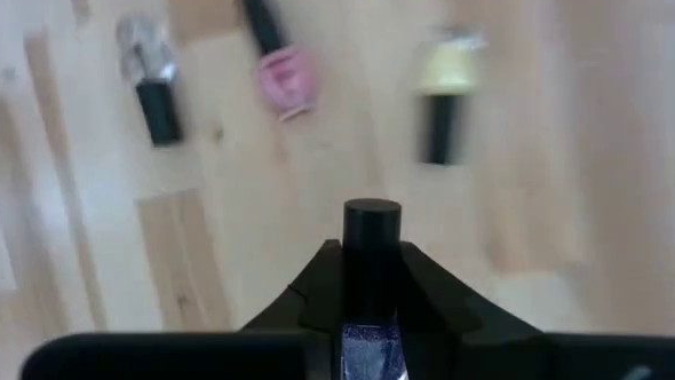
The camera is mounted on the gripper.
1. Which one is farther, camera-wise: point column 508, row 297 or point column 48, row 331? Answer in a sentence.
Of point column 508, row 297 and point column 48, row 331, the one farther from the camera is point column 48, row 331.
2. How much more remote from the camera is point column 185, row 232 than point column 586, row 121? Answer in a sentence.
Along the viewing axis, point column 185, row 232 lies beyond point column 586, row 121 by 2.8cm.
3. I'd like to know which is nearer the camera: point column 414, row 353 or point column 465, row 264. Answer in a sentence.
Between point column 414, row 353 and point column 465, row 264, the one that comes first in depth is point column 414, row 353.
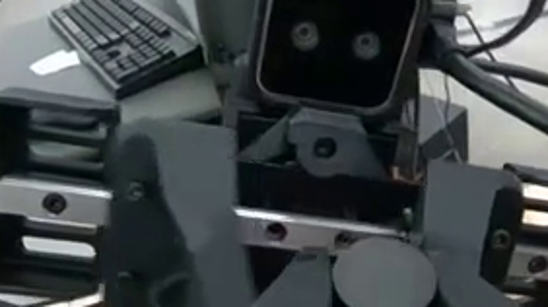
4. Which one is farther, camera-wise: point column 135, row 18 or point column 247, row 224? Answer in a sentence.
Of point column 135, row 18 and point column 247, row 224, the one farther from the camera is point column 135, row 18.
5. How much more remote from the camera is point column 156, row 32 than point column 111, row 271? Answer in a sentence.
Along the viewing axis, point column 156, row 32 lies beyond point column 111, row 271 by 87.7cm.
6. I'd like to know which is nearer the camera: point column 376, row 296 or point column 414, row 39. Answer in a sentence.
Between point column 376, row 296 and point column 414, row 39, the one that comes first in depth is point column 376, row 296.
